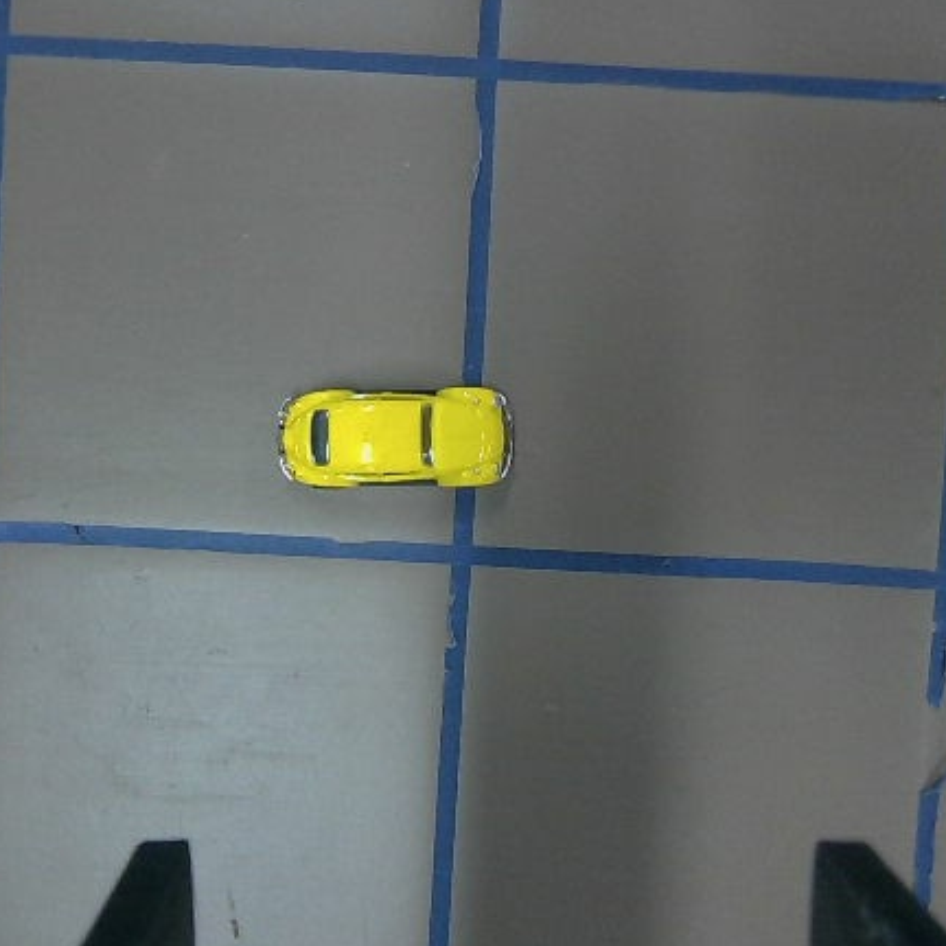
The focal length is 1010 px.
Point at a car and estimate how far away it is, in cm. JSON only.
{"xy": [344, 436], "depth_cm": 47.2}
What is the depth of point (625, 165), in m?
0.50
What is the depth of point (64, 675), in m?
0.51
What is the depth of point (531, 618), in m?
0.51
